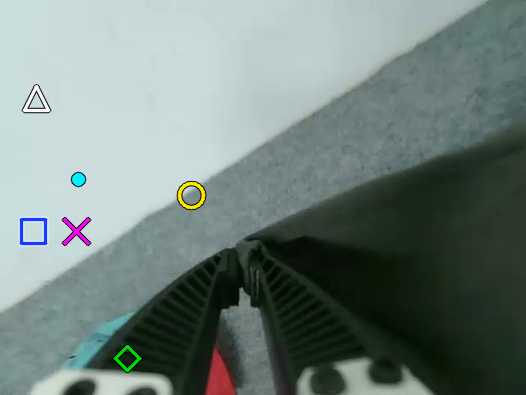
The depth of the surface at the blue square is 0.484 m.
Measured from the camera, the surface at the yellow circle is 0.540 m away.
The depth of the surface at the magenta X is 0.514 m.
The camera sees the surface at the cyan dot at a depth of 0.465 m.
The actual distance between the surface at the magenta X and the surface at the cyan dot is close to 0.089 m.
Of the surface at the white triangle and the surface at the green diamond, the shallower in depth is the surface at the green diamond.
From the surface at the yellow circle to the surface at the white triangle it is 0.224 m.
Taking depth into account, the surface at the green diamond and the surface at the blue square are 0.484 m apart.
